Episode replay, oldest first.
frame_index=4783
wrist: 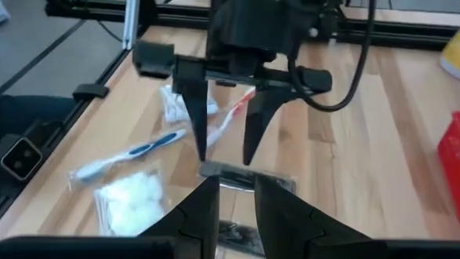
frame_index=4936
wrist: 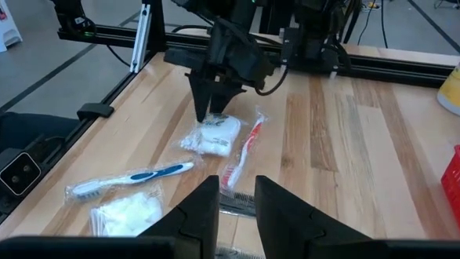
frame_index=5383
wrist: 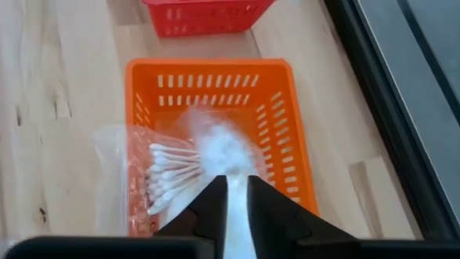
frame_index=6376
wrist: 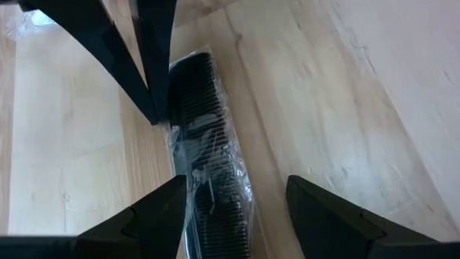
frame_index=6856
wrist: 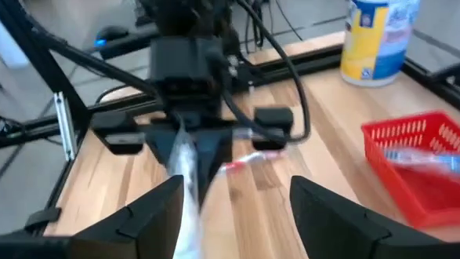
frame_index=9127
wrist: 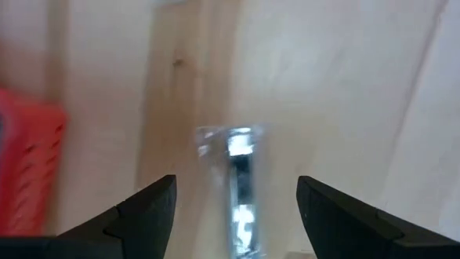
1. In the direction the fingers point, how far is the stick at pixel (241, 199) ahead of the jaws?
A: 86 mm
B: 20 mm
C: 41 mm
B
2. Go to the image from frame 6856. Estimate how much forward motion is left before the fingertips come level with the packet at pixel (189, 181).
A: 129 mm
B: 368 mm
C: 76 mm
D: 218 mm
C
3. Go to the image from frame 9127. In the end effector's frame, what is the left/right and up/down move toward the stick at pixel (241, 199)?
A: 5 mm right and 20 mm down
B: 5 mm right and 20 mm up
A
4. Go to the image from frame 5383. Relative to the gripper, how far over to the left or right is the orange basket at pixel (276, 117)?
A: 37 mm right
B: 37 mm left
A
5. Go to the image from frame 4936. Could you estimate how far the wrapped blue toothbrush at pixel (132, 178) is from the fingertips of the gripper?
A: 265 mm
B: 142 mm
A
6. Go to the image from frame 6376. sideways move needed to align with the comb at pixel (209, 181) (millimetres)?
12 mm left.
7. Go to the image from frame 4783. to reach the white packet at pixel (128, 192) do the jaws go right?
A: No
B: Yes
A
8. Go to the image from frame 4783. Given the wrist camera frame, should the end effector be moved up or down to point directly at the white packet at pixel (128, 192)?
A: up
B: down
B
